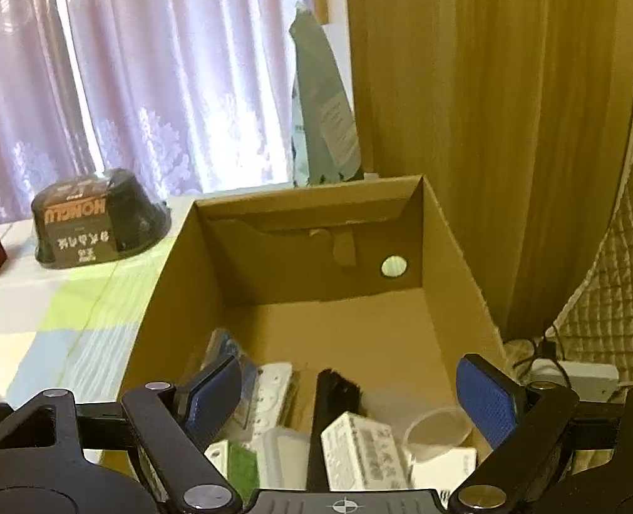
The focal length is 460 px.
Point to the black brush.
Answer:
(324, 418)

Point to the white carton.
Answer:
(365, 449)

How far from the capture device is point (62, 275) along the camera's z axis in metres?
0.567

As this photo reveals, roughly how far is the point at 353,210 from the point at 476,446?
0.224 metres

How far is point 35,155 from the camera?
1.455m

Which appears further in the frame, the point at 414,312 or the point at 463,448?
the point at 414,312

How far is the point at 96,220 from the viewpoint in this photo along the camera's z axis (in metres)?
0.559

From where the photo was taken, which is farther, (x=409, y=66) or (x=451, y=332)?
(x=409, y=66)

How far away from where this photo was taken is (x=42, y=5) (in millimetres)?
1164

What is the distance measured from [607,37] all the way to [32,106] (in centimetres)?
166.4

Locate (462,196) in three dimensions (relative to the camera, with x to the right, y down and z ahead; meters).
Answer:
(0.240, -0.099, 0.743)

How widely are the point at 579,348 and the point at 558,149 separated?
359 mm

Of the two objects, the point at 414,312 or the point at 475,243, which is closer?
the point at 414,312

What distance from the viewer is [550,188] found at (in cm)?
74.4

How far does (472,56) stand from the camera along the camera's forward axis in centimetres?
60.6

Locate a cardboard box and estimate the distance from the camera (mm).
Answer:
[158, 312], 313 mm

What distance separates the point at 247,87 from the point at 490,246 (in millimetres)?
959

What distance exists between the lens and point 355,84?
0.627 m

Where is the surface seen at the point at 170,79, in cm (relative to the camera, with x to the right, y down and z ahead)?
(-48.1, -57.2, 140.1)

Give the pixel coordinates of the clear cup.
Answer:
(437, 437)

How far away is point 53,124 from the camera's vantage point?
4.650 ft
